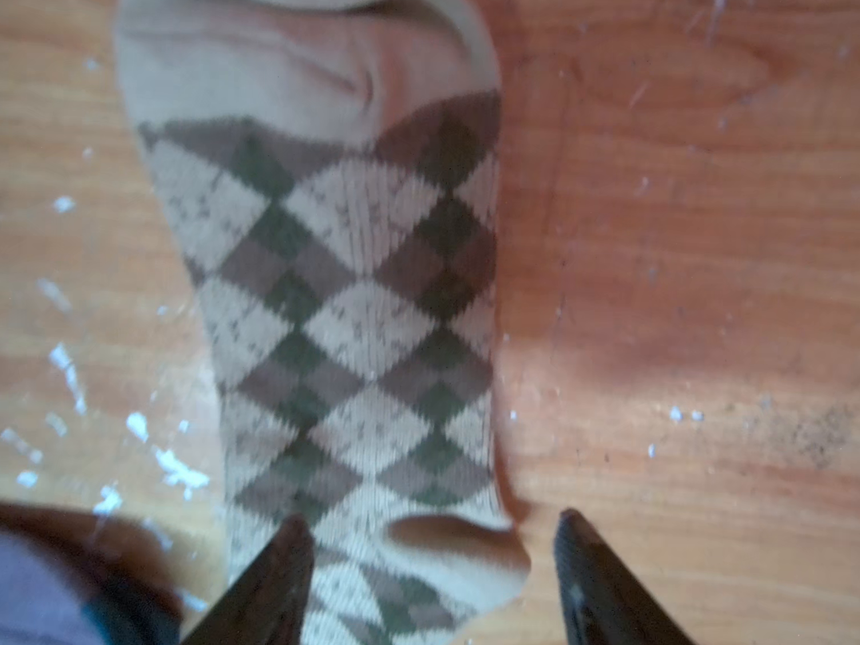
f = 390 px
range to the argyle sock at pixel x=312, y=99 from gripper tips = 9.6 cm
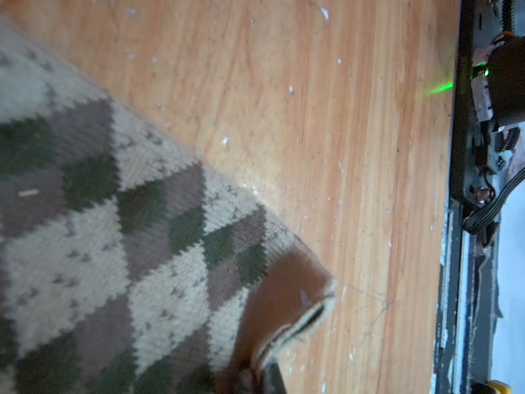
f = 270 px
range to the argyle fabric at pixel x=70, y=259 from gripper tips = 6.8 cm
